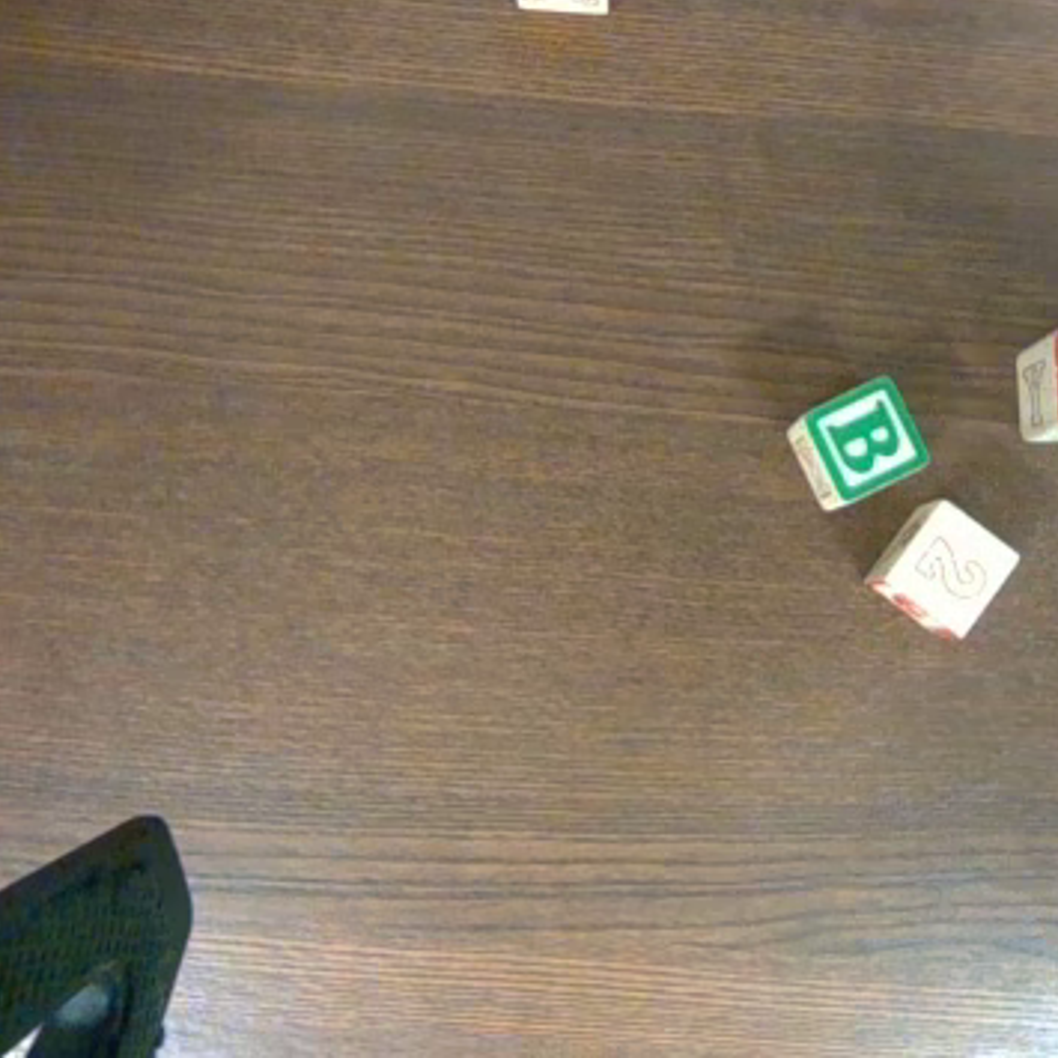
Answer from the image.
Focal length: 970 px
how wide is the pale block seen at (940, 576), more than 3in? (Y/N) N
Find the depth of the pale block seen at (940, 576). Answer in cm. 28.8
